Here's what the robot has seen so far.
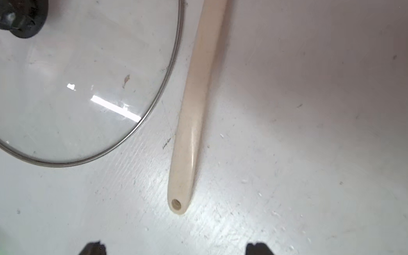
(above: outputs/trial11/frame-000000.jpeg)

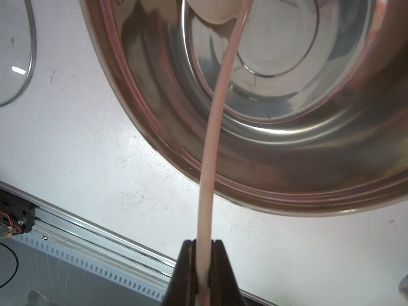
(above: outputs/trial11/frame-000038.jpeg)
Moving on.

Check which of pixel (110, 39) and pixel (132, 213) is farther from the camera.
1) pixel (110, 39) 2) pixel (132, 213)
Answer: 2
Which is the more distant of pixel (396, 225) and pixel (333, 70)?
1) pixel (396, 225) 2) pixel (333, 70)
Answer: 1
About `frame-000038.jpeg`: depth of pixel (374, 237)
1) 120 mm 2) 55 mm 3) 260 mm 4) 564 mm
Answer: 3
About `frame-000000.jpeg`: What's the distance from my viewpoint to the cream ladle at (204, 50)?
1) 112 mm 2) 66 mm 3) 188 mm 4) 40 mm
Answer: 3
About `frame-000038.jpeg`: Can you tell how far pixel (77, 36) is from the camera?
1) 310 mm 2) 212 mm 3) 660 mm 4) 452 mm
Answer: 2
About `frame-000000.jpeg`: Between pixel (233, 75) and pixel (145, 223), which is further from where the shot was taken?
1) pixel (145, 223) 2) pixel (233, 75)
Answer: 1
